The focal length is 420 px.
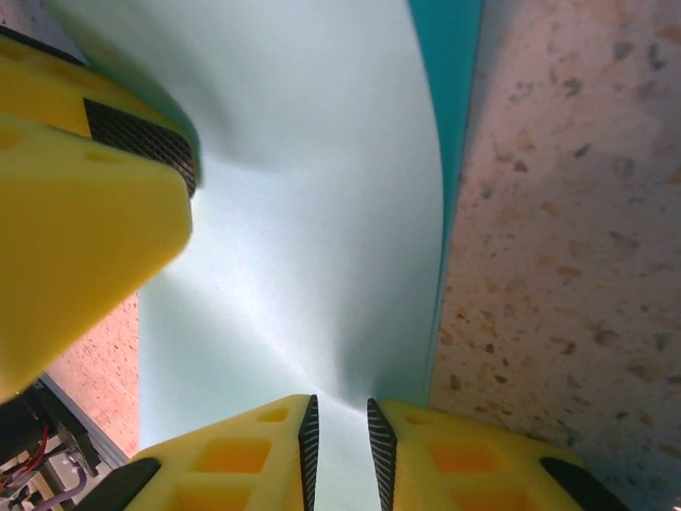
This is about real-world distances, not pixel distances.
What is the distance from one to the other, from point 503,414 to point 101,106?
97 mm

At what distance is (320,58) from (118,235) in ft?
0.133

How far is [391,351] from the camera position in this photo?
3.17 inches

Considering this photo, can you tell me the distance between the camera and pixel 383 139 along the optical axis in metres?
0.062

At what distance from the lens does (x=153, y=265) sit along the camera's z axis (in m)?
0.070

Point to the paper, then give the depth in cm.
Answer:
(320, 213), 7.7 cm

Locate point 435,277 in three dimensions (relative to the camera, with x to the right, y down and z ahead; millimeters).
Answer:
(15, 3, 67)

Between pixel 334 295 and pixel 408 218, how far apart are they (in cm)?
2.5

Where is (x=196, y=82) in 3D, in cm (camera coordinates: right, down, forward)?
(-2.9, -3.5, 8.2)

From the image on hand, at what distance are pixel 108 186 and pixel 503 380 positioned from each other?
6.7 cm

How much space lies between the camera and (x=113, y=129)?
87 mm

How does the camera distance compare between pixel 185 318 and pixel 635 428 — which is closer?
pixel 635 428

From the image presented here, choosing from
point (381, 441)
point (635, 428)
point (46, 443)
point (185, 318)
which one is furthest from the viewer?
point (46, 443)

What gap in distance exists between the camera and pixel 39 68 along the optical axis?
0.084 meters

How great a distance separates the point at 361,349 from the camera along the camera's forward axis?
85 mm

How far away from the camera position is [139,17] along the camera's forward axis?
85 millimetres

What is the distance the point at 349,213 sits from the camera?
0.237ft

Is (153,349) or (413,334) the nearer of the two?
(413,334)
